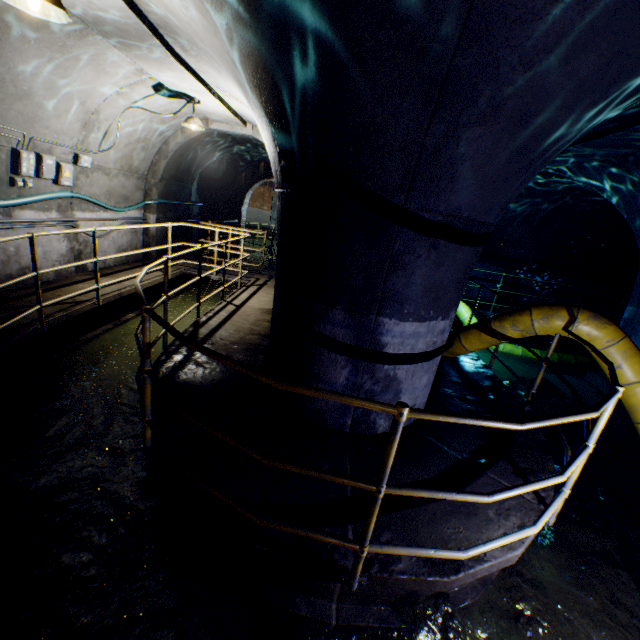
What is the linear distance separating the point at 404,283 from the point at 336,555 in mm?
2085

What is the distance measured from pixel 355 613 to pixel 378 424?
150 cm

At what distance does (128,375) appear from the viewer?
17.6ft

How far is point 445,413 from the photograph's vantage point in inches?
64.0

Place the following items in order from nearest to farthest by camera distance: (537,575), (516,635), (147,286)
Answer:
1. (516,635)
2. (537,575)
3. (147,286)

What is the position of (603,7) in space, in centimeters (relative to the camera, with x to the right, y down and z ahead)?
(148, -163, 167)

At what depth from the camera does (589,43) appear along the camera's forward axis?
1.83m

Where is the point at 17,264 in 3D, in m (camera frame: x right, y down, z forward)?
(-5.23, -0.96, 5.53)

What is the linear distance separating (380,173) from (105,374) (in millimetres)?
5319

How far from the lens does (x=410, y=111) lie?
2.11m

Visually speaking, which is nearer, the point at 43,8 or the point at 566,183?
the point at 43,8

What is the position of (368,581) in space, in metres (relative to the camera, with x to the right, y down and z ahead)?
(0.31, 1.67, 2.04)

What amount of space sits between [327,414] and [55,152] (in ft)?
21.9

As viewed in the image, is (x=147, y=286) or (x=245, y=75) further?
(x=147, y=286)

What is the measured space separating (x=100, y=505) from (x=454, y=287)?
4097 mm

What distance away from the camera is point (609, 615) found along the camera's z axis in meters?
2.73

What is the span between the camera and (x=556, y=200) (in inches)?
367

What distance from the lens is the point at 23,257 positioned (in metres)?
5.61

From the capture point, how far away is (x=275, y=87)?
98.3 inches

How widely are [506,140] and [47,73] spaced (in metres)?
6.25

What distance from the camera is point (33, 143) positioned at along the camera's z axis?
5273 millimetres

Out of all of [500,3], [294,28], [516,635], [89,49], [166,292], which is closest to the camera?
[500,3]

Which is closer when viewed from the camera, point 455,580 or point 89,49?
point 455,580
